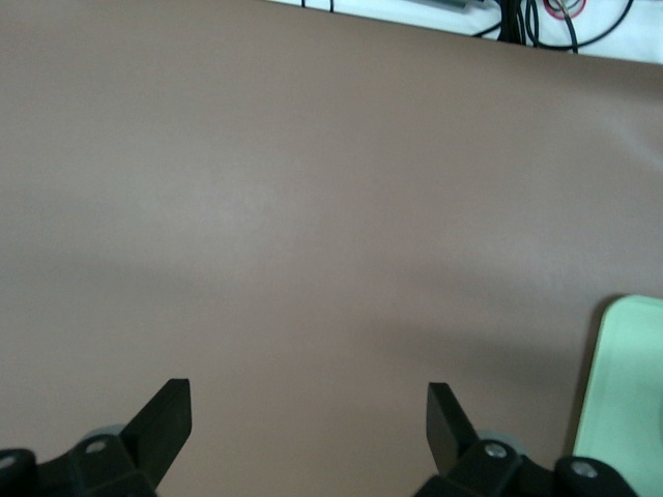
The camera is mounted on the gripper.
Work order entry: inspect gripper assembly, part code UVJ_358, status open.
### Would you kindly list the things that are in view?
In view are two black gripper fingers, a pale green tray-like object, a beige-brown surface, and some dark cables on a white area.

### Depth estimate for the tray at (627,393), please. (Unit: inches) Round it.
18

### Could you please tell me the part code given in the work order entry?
The part code is UVJ_358.

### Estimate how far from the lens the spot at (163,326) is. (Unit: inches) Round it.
19

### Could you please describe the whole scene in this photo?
The photo looks down on a plain, smooth beige-brown surface that is mostly empty. Two black gripper fingers reach in from the bottom edge, and part of a pale green object with a rounded corner sits at the lower right. Along the top right, some dark cables lie on a white area beyond the surface.

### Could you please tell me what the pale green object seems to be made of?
It seems to be made of plastic.

